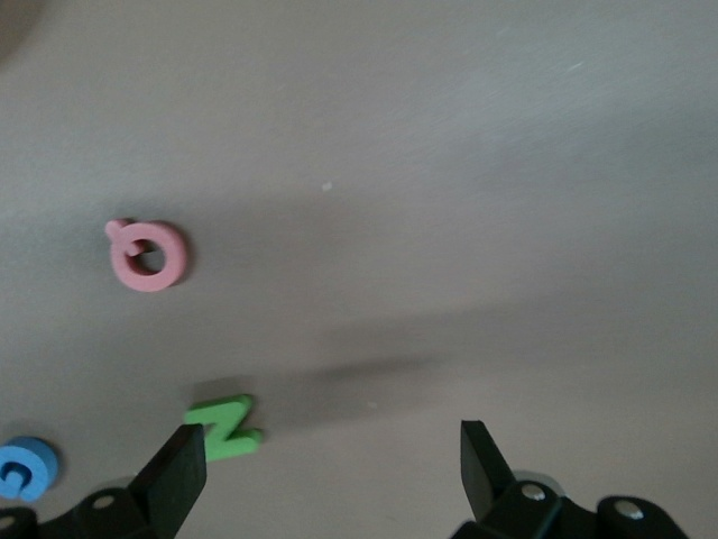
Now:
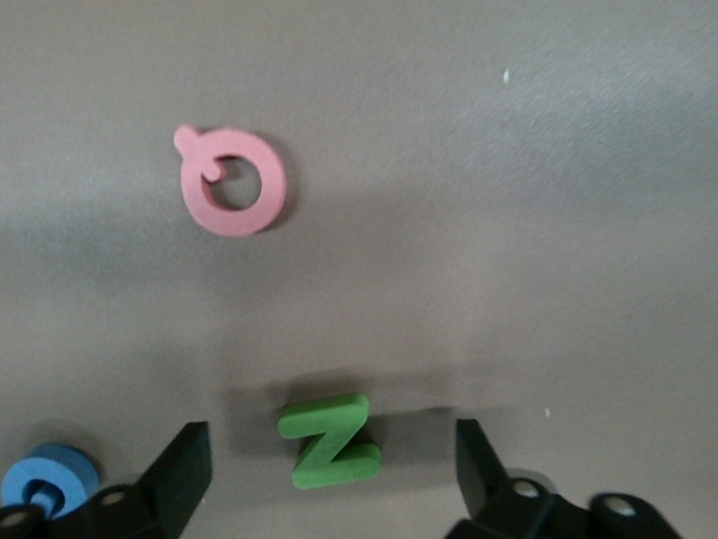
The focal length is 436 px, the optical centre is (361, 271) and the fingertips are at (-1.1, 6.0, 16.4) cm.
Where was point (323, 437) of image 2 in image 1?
[217, 425]
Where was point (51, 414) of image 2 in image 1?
[20, 415]
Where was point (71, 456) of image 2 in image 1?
[36, 444]
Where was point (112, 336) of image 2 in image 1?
[66, 358]
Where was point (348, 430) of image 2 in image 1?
[235, 419]
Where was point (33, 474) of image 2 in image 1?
[8, 458]
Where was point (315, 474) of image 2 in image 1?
[214, 450]
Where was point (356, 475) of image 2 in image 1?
[241, 450]
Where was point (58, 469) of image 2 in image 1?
[27, 454]
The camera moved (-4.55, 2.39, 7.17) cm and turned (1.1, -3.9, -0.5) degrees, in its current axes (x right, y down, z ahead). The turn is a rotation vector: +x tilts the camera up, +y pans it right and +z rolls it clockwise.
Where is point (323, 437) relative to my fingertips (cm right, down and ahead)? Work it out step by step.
Same point in image 1: (217, 425)
Lens distortion: small
Without the rotation = (217, 425) rotated by (-1.1, 3.9, 0.5) degrees = (247, 430)
Parallax in x = 247 - 323 = -76 px
Pixels from centre = 247 - 361 = -114 px
Depth = (focal length * move right - pixels from centre * move ahead) / parallax = (436 * (-4.55) - (-114) * 7.17) / (-76) = (-1983.8 - (-817.38)) / (-76) = -1166.42 / (-76) = 15.3 cm
Right of the camera = (x - centre x) * depth / focal length = (323 - 361) * 15.3 / 436 = -1.3 cm
Down from the camera = (y - centre y) * depth / focal length = (437 - 271) * 15.3 / 436 = 5.8 cm
Offset = (right, down, depth) - fingertips = (-1.3, 5.8, 15.3) - (-1.1, 6.0, 16.4) = (-0.2, -0.2, -1.1) cm
Between the fingers? yes
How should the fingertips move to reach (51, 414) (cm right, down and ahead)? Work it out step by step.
Same point in image 1: (20, 415)
Lens distortion: small, but there's too little parallax to triangulate reliably
Estimated depth ≈ 16.0 cm
Right of the camera ≈ -11.6 cm
Down from the camera ≈ 5.3 cm
Offset = (right, down, depth) - fingertips = (-11.6, 5.3, 16.0) - (-1.1, 6.0, 16.4) = (-10.5, -0.7, -0.4) cm
Between the fingers? no
